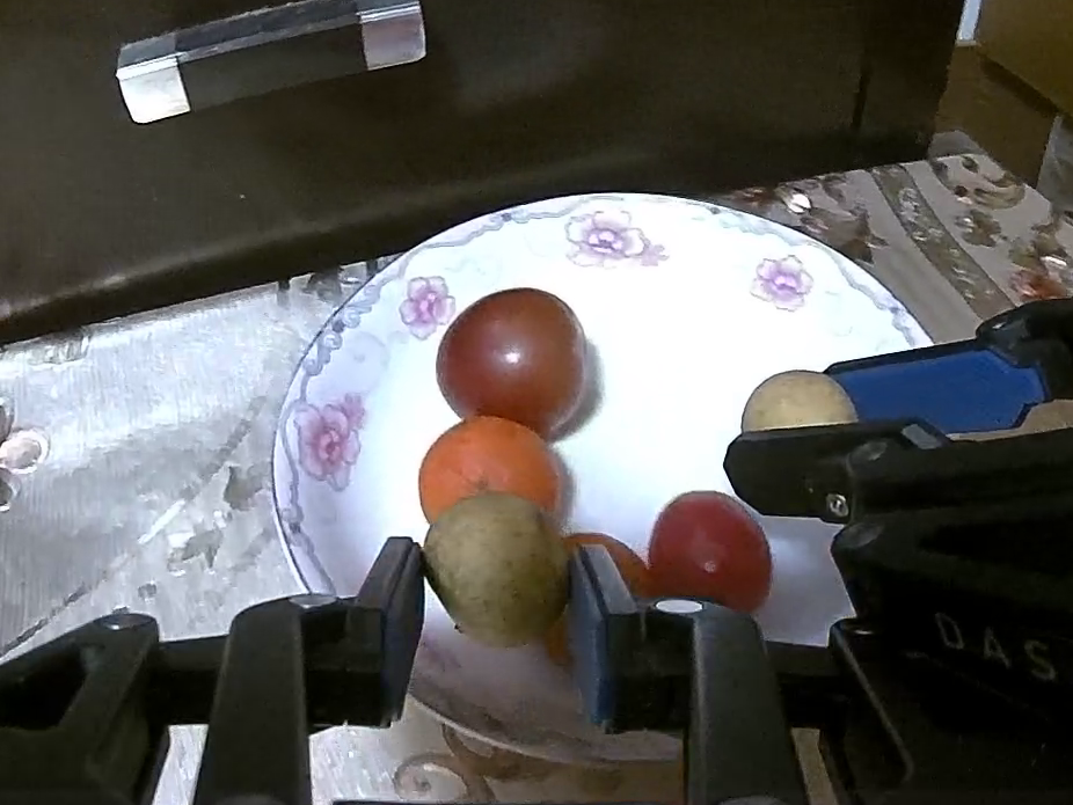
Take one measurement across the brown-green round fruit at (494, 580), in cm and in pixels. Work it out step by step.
Actual size ≈ 2.7 cm
Opposite edges: (492, 646), (499, 492)
Size in the image = √((499 - 492)² + (646 - 492)²) = 154 px
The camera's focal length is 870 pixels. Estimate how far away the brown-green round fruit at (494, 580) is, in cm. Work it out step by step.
Distance from the camera = focal length · actual size / size in the image = 870 · 2.7 / 154 = 15.3 cm
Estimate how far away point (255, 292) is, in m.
0.29
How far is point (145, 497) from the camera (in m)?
0.24
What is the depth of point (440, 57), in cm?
26.2
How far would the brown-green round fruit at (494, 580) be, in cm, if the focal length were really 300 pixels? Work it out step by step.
Distance from the camera = focal length · actual size / size in the image = 300 · 2.7 / 154 = 5.3 cm
